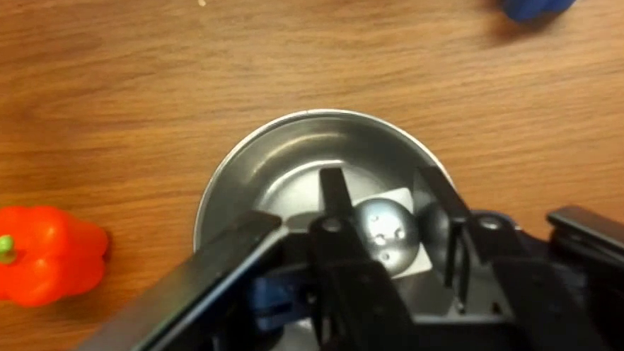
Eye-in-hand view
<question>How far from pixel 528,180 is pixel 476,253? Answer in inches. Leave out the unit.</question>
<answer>6.9</answer>
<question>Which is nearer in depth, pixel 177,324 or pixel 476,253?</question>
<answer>pixel 177,324</answer>
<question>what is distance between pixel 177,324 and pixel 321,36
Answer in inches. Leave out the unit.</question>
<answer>9.0</answer>
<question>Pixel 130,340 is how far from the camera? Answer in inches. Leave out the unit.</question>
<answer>3.4</answer>
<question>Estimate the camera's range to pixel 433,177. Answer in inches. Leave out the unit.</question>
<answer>6.4</answer>
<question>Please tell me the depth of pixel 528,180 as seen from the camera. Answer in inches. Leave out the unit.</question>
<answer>10.8</answer>
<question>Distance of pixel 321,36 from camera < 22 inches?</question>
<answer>Yes.</answer>
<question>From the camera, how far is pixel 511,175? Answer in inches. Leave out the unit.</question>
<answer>10.8</answer>
